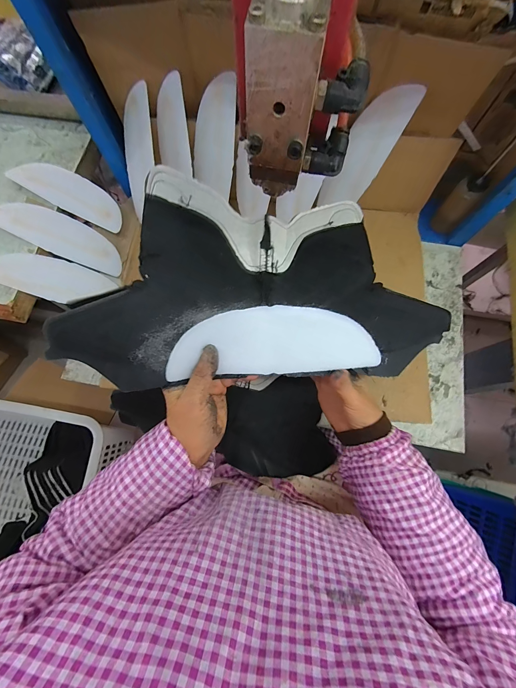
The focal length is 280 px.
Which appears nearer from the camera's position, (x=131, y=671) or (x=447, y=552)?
(x=131, y=671)

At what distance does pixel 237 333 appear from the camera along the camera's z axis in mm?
299

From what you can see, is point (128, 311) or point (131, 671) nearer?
point (131, 671)

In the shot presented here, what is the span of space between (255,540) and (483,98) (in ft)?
2.052

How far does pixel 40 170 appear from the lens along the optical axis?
1.604 ft

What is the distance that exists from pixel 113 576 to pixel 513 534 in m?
0.742

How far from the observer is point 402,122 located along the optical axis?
0.393 m

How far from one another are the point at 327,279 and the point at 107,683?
340 millimetres

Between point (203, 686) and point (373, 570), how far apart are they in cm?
15.2

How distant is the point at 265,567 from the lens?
219 mm

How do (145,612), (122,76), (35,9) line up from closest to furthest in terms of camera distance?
(145,612) → (35,9) → (122,76)

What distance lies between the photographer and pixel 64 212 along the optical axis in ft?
1.690

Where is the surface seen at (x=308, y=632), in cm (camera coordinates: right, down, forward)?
(3.2, 18.4, 18.0)

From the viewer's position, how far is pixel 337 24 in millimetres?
135

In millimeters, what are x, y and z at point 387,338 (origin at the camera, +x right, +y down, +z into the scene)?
(138, -6, 301)

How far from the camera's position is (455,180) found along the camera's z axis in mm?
469

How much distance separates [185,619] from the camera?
177 mm

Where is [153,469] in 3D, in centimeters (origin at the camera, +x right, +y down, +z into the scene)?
(-10.1, 12.2, 27.3)

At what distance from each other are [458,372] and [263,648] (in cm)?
46.0

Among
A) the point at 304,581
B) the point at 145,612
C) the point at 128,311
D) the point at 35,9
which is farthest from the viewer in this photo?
the point at 35,9

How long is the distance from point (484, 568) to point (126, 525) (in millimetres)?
354

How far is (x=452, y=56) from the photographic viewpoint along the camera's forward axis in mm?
337

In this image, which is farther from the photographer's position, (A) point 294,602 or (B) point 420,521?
(B) point 420,521
